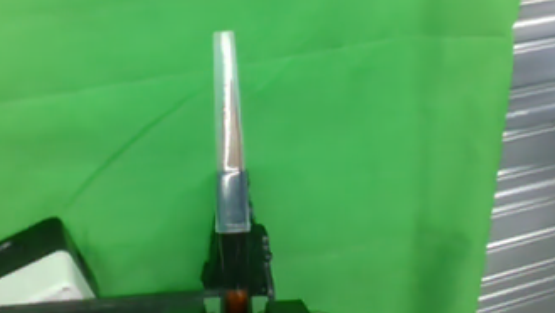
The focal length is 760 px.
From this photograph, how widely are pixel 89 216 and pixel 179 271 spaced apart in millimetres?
88

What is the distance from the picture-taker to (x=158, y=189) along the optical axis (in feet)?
1.693

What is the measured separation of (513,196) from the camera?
65.9 cm

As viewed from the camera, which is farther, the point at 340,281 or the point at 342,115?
the point at 340,281

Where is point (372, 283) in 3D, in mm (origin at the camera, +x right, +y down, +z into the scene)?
(79, 106, 648)

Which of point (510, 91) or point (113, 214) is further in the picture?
point (510, 91)

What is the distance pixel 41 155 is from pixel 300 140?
0.178 m

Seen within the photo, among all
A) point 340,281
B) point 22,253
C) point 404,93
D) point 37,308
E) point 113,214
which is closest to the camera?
point 37,308

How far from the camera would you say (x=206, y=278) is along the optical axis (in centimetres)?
56.1

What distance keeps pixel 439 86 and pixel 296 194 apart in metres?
0.130

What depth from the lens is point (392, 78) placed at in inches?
21.18

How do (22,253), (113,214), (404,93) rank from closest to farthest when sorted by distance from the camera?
(22,253), (113,214), (404,93)

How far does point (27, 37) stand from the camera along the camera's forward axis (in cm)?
42.5

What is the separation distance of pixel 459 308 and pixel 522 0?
26.2 cm

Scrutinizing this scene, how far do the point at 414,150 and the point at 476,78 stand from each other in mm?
72

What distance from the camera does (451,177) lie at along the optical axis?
1.953 feet

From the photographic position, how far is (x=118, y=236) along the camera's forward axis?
52.4 cm

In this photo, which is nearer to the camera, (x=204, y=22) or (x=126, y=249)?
(x=204, y=22)

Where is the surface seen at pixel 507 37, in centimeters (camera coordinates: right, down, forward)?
(16.1, -8.3, 53.6)

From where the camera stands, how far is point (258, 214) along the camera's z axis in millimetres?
562

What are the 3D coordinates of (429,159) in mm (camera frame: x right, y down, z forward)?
(116, 2, 586)

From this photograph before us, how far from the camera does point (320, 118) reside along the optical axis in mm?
534

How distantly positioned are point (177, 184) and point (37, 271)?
10.9 cm
